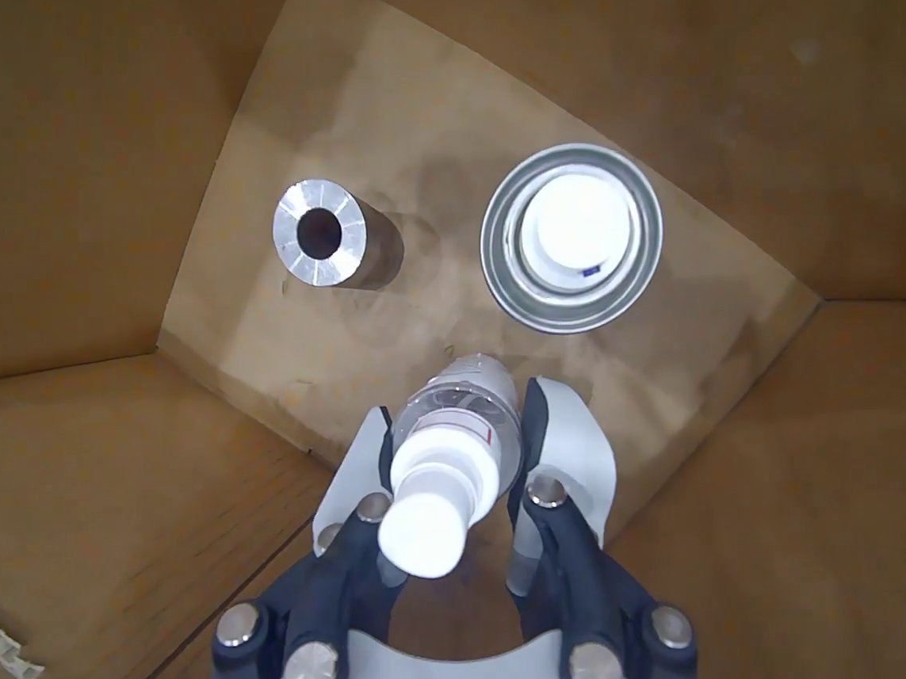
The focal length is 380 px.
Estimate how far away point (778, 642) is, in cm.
9.9
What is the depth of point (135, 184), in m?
0.168
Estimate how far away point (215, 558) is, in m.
0.154
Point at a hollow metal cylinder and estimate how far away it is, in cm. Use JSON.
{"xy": [321, 232], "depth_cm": 15.3}
